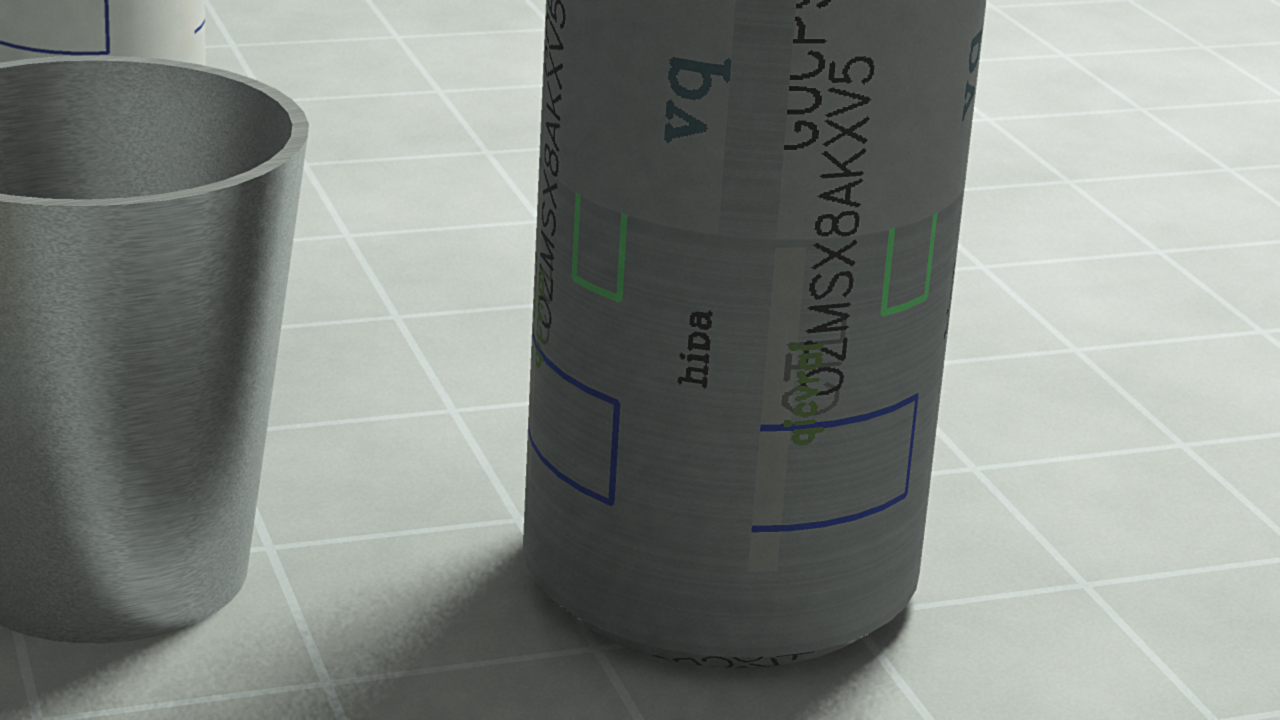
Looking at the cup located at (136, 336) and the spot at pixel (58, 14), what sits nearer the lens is the cup located at (136, 336).
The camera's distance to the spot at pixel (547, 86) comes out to 0.463 metres.
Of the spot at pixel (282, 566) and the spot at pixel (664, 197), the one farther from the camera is the spot at pixel (282, 566).
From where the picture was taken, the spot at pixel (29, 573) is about 0.475 metres away.
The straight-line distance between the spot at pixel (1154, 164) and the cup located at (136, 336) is 0.383 metres.
